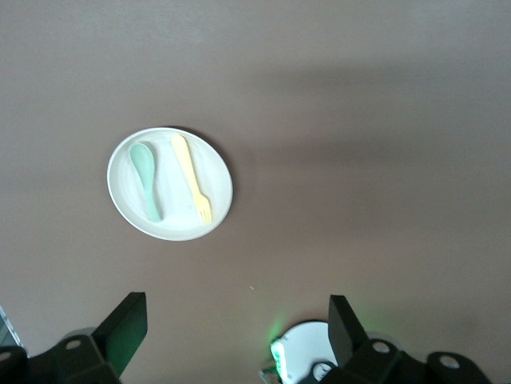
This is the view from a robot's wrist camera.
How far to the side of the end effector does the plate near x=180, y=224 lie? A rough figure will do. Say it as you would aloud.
Left: thirteen centimetres.
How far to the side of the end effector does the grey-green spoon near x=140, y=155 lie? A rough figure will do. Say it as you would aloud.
Left: eighteen centimetres.
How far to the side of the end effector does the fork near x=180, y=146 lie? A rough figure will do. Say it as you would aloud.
Left: eleven centimetres.
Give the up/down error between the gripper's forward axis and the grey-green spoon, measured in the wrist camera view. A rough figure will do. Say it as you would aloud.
Up: ten centimetres.
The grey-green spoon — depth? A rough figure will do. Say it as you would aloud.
Forty-nine centimetres.
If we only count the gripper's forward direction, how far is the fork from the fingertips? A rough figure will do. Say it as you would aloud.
Thirty-three centimetres.
